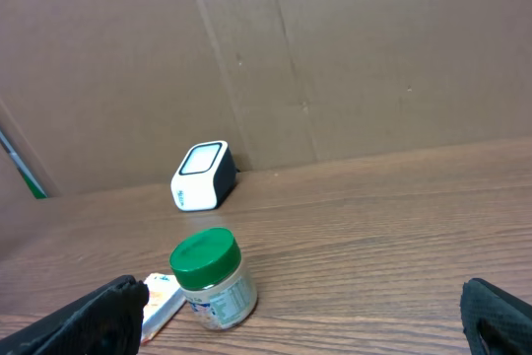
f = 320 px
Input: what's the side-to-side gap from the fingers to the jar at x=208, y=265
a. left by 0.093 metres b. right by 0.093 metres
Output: a
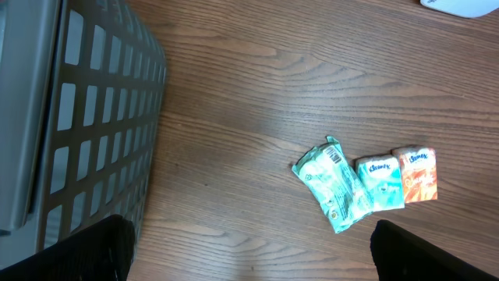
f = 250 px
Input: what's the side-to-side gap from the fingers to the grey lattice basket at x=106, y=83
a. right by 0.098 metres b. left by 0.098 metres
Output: b
